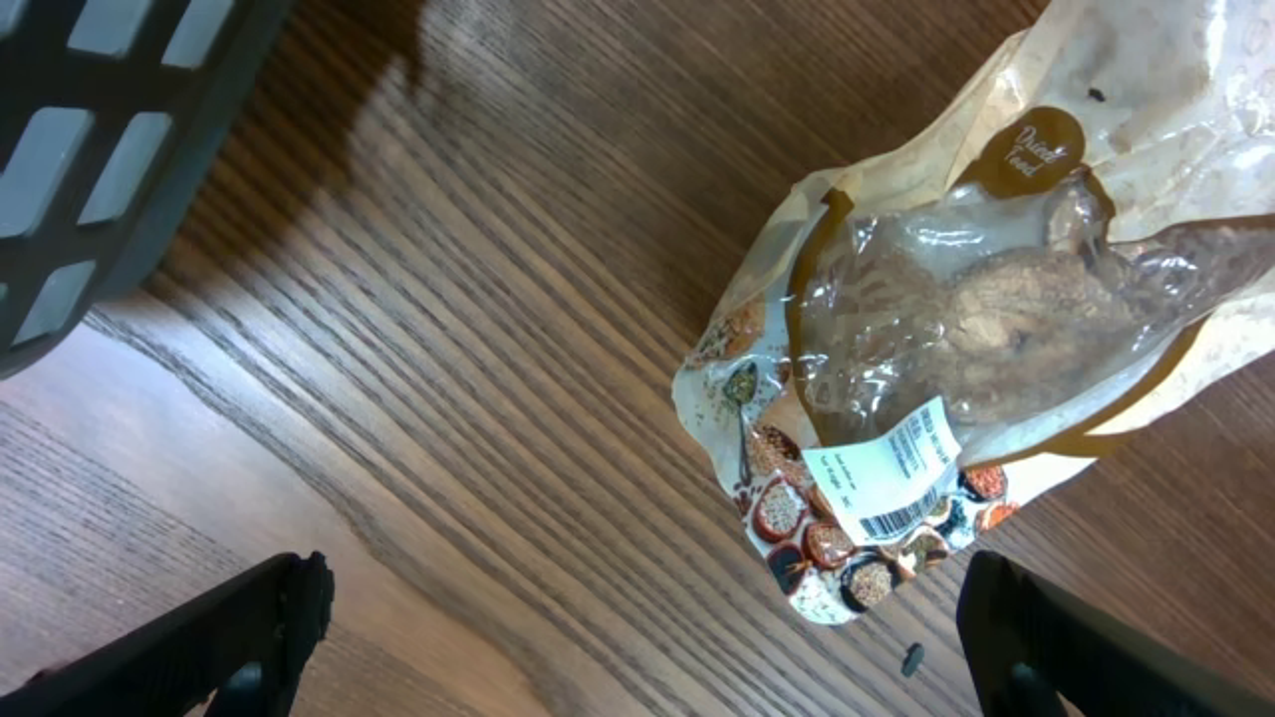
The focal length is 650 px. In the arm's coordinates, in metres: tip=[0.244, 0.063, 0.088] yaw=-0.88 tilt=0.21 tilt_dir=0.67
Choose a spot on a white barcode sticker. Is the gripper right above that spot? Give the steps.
White barcode sticker: pixel (883, 477)
Spot straight below the gripper: (636, 389)
Error right in the picture ≈ 0.065 m
Error up in the picture ≈ -0.017 m
Picture right, in the arm's axes = (cos(yaw), sin(yaw)) = (cos(-0.88), sin(-0.88)) = (0.637, -0.771)
Picture up, in the arm's axes = (-sin(yaw), cos(yaw)) = (0.771, 0.637)
Move = error right * picture right + error up * picture up = 0.065 * (0.637, -0.771) + (-0.017) * (0.771, 0.637) = (0.028, -0.061) m
Goal = tip + move = (0.244, 0.063) + (0.028, -0.061) = (0.272, 0.002) m
Length of the move = sqrt(0.028^2 + (-0.061)^2) = 0.067 m
Lined up (within 0.02 m)? 0.067 >= 0.02, so no
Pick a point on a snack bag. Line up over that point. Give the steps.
Snack bag: pixel (1003, 285)
Spot straight below the gripper: (636, 389)
Error right in the picture ≈ 0.087 m
Error up in the picture ≈ 0.036 m
Picture right, in the arm's axes = (cos(yaw), sin(yaw)) = (cos(-0.88), sin(-0.88)) = (0.637, -0.771)
Picture up, in the arm's axes = (-sin(yaw), cos(yaw)) = (0.771, 0.637)
Move = error right * picture right + error up * picture up = 0.087 * (0.637, -0.771) + 0.036 * (0.771, 0.637) = (0.083, -0.044) m
Goal = tip + move = (0.244, 0.063) + (0.083, -0.044) = (0.327, 0.019) m
Length of the move = sqrt(0.083^2 + (-0.044)^2) = 0.094 m
Lined up to begin with (within 0.02 m)? 0.094 >= 0.02, so no
